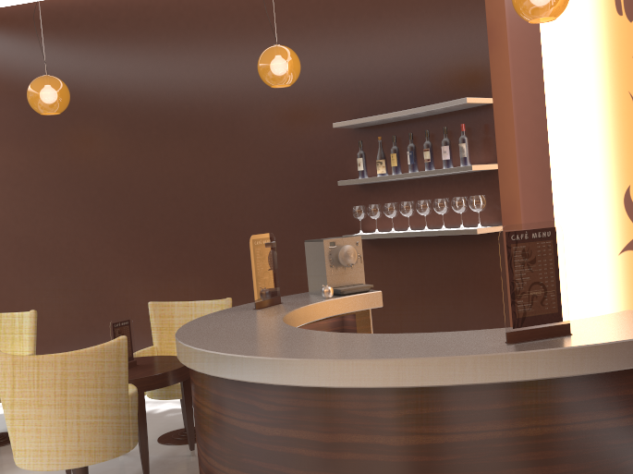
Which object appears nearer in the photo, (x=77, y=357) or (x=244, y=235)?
(x=77, y=357)

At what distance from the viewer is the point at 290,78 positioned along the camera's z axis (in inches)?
222

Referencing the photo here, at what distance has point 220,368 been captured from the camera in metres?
3.24

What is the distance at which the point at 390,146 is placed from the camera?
626 cm

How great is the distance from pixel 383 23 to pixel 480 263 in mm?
1984

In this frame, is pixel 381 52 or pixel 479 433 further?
pixel 381 52

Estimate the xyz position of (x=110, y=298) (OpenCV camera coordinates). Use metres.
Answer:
(-1.93, 0.58, 7.86)

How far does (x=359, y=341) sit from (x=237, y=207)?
13.8 feet

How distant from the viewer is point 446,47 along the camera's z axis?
577cm

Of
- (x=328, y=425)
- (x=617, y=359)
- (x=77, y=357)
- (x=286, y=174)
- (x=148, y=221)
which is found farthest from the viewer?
(x=148, y=221)

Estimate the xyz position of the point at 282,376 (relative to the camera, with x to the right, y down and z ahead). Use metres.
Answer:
(-0.12, 0.50, 2.98)

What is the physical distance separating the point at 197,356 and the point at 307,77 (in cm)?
381

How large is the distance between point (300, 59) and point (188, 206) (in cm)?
172

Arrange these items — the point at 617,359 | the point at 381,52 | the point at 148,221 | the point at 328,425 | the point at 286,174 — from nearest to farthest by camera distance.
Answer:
the point at 617,359
the point at 328,425
the point at 381,52
the point at 286,174
the point at 148,221

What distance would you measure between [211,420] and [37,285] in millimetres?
5157

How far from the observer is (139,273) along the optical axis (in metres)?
7.73

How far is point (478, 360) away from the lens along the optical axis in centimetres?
268

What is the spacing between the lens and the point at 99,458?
4.56 meters

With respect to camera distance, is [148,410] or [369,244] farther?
[148,410]

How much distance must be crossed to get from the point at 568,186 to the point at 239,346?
3517 mm

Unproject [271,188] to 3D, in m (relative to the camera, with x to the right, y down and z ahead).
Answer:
(-0.38, -0.42, 7.04)

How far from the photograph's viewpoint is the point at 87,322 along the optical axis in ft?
26.1

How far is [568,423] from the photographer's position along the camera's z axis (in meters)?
2.72
